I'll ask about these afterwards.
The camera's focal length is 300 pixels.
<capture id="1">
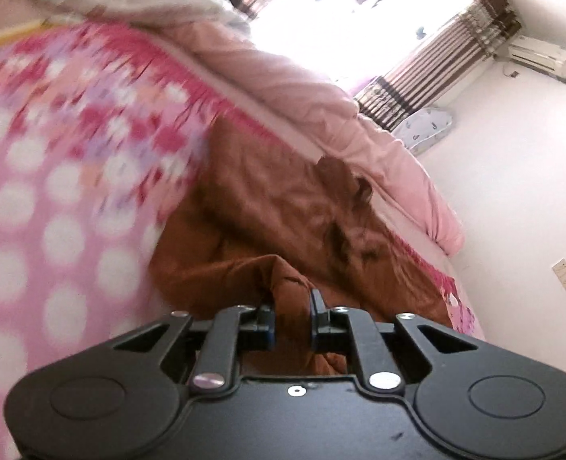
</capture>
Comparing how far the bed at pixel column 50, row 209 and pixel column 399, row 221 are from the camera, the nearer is the bed at pixel column 50, row 209.
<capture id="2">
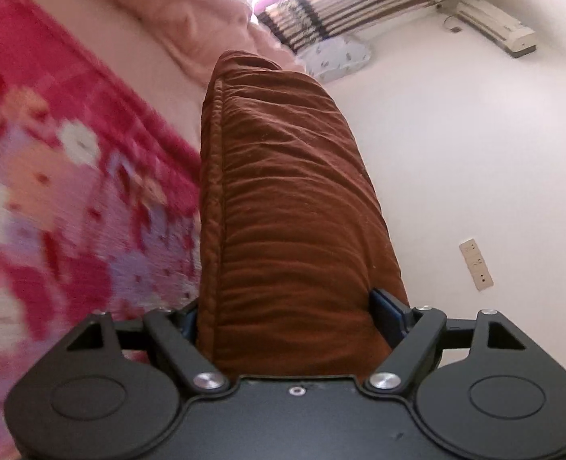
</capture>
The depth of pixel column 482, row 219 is 1334 millimeters.
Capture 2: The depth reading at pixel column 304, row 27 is 2063 millimeters.
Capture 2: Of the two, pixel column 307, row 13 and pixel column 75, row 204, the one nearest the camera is pixel column 75, row 204.
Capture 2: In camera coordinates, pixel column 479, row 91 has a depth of 1572 millimeters.
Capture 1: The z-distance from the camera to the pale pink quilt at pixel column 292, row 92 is 776 millimeters.
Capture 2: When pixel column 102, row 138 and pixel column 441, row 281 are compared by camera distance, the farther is pixel column 441, row 281.
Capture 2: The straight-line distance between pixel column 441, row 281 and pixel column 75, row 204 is 1519 millimeters.
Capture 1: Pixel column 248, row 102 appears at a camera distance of 713 millimeters.
